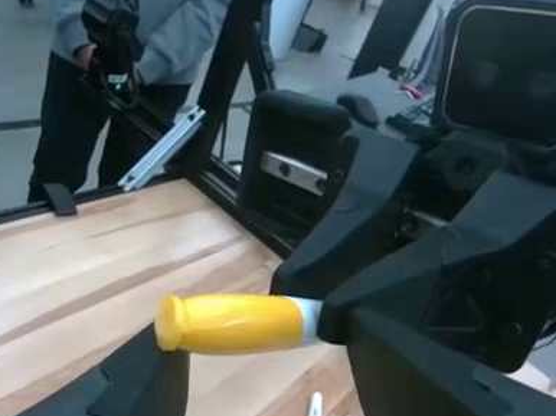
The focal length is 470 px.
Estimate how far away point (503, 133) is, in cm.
15.6
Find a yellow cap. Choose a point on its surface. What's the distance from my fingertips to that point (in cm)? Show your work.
Where the fingertips would meet: pixel (268, 317), depth ≈ 10.9 cm
Yellow cap: pixel (223, 323), depth ≈ 9.3 cm
Ahead = object depth - fingertip depth = 9.3 - 10.9 = -1.6 cm
Right of the fingertips ≈ -1.0 cm
Down from the fingertips ≈ -0.2 cm
Total distance = sqrt(ahead^2 + right^2 + down^2) = sqrt((-1.6)^2 + (-1.0)^2 + (-0.2)^2) = 1.9 cm
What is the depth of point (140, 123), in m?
0.738
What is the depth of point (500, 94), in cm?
15.3
